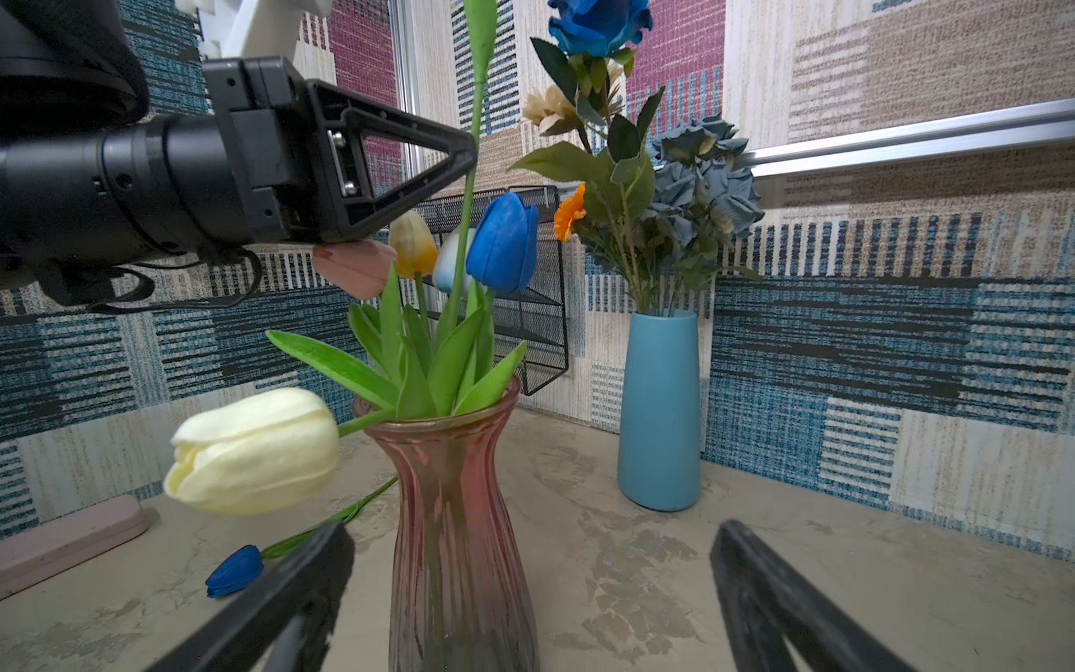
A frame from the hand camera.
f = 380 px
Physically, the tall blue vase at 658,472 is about 21.1 cm in length.
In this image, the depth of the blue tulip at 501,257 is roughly 17.3 cm.
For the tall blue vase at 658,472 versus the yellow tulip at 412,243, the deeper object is the tall blue vase.
